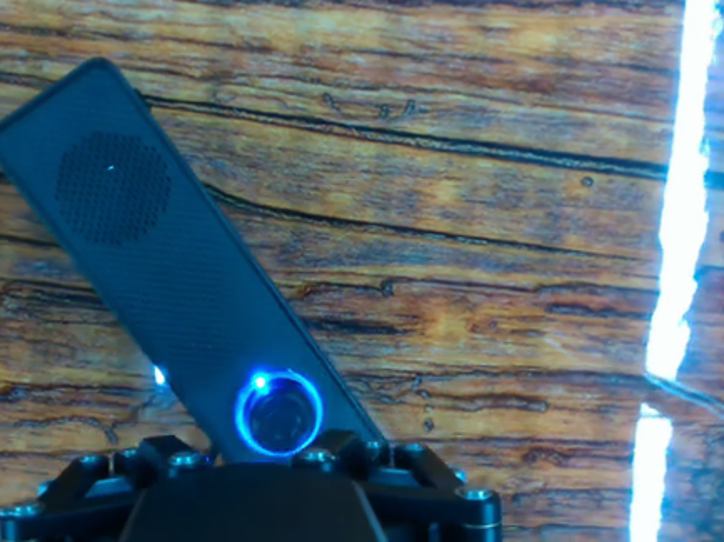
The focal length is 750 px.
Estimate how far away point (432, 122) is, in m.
0.35
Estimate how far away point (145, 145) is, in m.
0.29
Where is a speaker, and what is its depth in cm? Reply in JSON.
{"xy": [84, 150], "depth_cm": 29.0}
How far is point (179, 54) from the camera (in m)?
0.34
